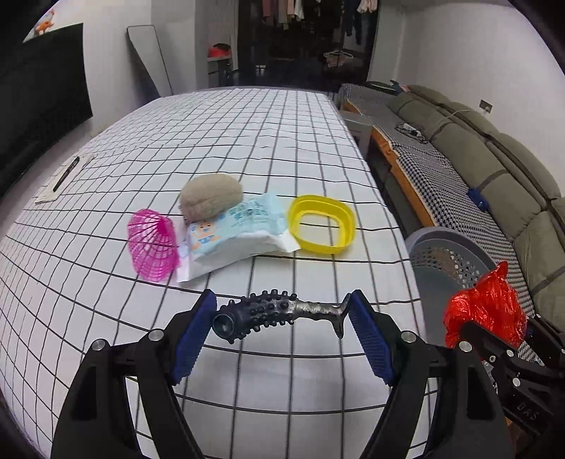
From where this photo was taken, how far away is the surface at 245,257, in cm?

19.7 cm

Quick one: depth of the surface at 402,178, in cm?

106.7 cm

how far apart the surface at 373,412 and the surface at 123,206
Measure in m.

0.372 m

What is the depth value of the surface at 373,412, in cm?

11.2 cm

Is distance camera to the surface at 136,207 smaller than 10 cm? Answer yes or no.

No

